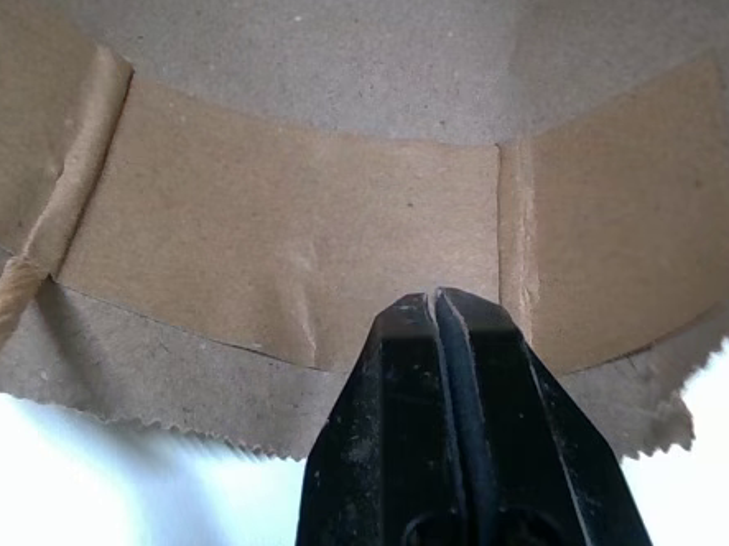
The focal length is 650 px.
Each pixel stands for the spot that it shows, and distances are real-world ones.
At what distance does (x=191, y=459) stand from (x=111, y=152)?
0.197 ft

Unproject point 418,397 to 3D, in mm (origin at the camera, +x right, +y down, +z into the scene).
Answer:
(6, 13, 68)

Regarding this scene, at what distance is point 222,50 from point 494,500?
0.11 meters

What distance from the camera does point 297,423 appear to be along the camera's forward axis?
111 mm

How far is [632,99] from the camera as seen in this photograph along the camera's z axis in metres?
0.12

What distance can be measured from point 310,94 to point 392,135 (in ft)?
0.06

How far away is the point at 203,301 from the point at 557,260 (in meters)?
0.07

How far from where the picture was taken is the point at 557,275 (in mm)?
118

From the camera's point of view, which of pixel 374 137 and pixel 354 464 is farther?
pixel 374 137

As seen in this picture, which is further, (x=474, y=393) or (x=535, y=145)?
(x=535, y=145)

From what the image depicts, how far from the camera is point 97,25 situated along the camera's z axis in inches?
5.11

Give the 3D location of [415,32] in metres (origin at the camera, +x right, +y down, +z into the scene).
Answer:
(0.011, -0.050, 0.133)

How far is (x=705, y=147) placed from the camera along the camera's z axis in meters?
0.11

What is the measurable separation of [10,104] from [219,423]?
70mm

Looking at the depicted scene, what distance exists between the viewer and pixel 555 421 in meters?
0.07

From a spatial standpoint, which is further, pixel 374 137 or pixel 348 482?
pixel 374 137

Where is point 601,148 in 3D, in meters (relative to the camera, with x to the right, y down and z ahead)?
(0.046, -0.024, 0.123)

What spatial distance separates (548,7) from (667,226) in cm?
5.1

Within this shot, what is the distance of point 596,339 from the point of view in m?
0.11

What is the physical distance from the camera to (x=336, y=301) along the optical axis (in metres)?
0.12

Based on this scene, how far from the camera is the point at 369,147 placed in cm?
13.4
